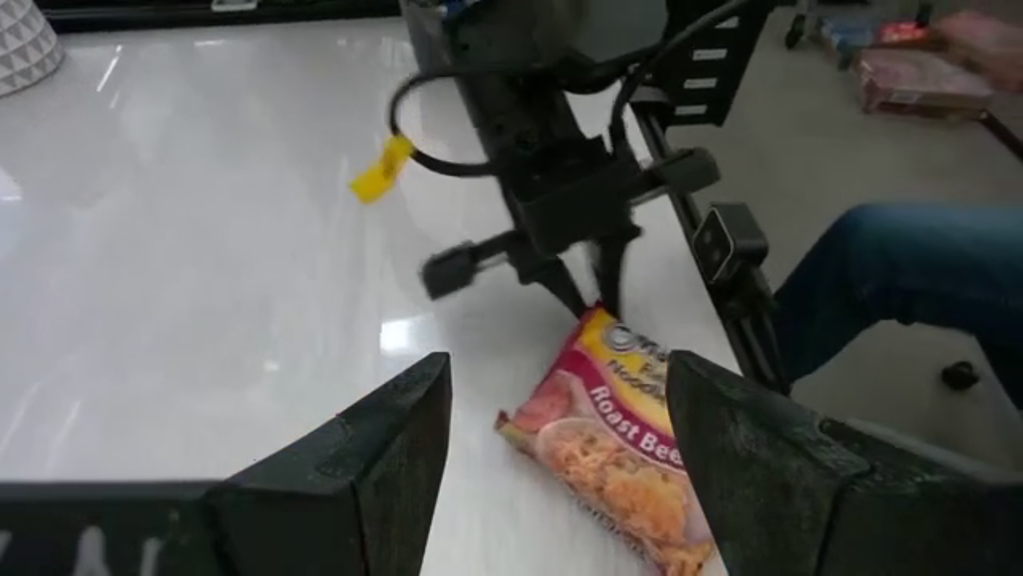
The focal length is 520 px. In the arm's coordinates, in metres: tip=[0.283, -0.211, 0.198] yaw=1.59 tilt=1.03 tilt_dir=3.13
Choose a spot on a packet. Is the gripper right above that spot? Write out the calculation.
Packet: pixel (622, 440)
Where the gripper would land: (519, 574)
Error right in the image ≈ 0.051 m
Error up in the image ≈ 0.054 m
Image right, in the arm's axes = (cos(yaw), sin(yaw)) = (cos(1.59), sin(1.59)) = (-0.019, 1.000)
Image up, in the arm's axes = (-sin(yaw), cos(yaw)) = (-1.000, -0.019)
Move = error right × image right + error up × image up = 0.051 × (-0.019, 1.000) + 0.054 × (-1.000, -0.019) = (-0.055, 0.050) m
New position = tip + move = (0.283, -0.211) + (-0.055, 0.050) = (0.228, -0.161) m
Length of the move = √((-0.055)² + 0.050²) = 0.074 m
Lined up (within 0.02 m)? 0.074 ≥ 0.02, so no
